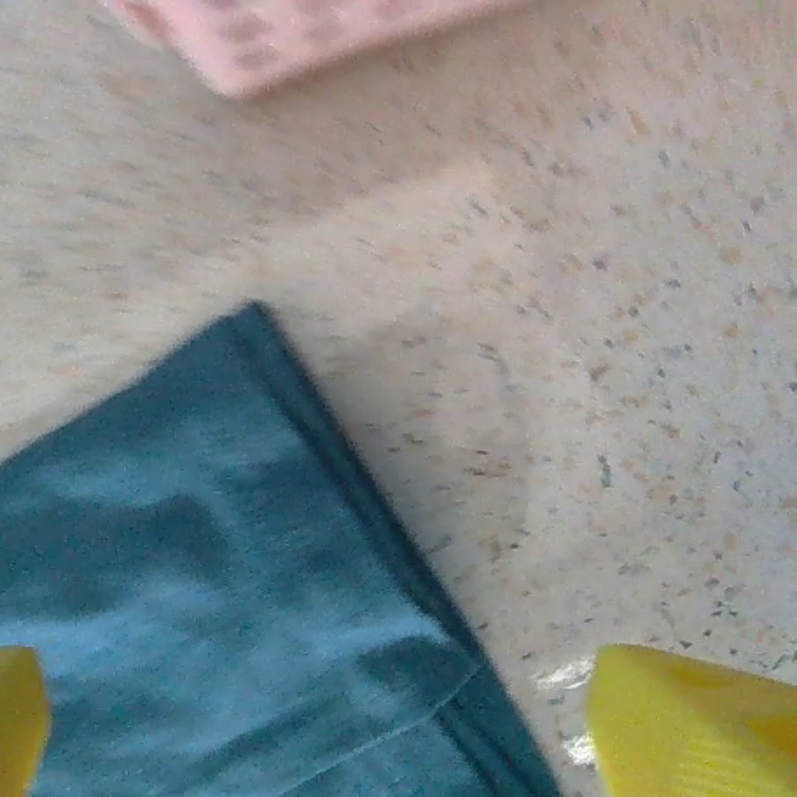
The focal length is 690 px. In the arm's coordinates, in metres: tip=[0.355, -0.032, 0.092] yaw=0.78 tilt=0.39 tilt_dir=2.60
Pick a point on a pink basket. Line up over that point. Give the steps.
Pink basket: at (245, 44)
Spot straight below the gripper: (341, 555)
Gap right in the picture ≈ -0.018 m
Gap up in the picture ≈ 0.107 m
Picture right, in the arm's axes = (cos(yaw), sin(yaw)) = (cos(0.78), sin(0.78)) = (0.711, 0.703)
Picture up, in the arm's axes = (-sin(yaw), cos(yaw)) = (-0.703, 0.711)
Move = gap right × picture right + gap up × picture up = -0.018 × (0.711, 0.703) + 0.107 × (-0.703, 0.711) = (-0.088, 0.063) m
New position = tip + move = (0.355, -0.032) + (-0.088, 0.063) = (0.267, 0.031) m
Distance to move = √((-0.088)² + 0.063²) = 0.108 m
Lined up before moving (within 0.02 m)? 0.108 ≥ 0.02, so no
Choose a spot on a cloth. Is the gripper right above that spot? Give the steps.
Cloth: at (264, 672)
Spot straight below the gripper: (341, 555)
Gap right in the picture ≈ -0.021 m
Gap up in the picture ≈ -0.035 m
Picture right, in the arm's axes = (cos(yaw), sin(yaw)) = (cos(0.78), sin(0.78)) = (0.711, 0.703)
Picture up, in the arm's axes = (-sin(yaw), cos(yaw)) = (-0.703, 0.711)
Move = gap right × picture right + gap up × picture up = -0.021 × (0.711, 0.703) + (-0.035) × (-0.703, 0.711) = (0.010, -0.040) m
New position = tip + move = (0.355, -0.032) + (0.010, -0.040) = (0.365, -0.072) m
Distance to move = √(0.010² + (-0.040)²) = 0.041 m
Lined up (within 0.02 m)? 0.041 ≥ 0.02, so no
